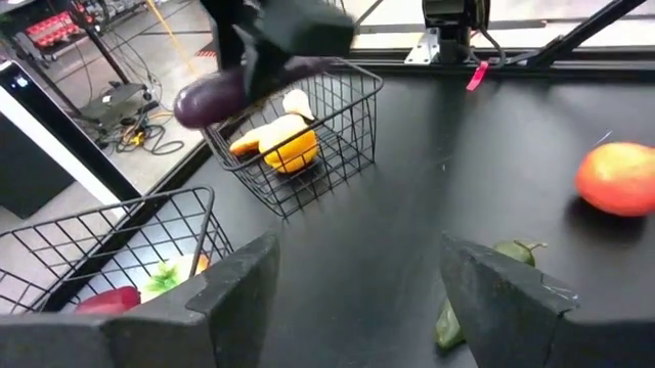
The point at 241,201 sits 0.503 metres from the camera.
The depth at the point at 455,253 is 0.093 metres.
The z-distance from the camera to the point at 389,301 is 0.342 metres.
Of the point at 165,240 and the point at 264,351, the one sitting further away is the point at 165,240.
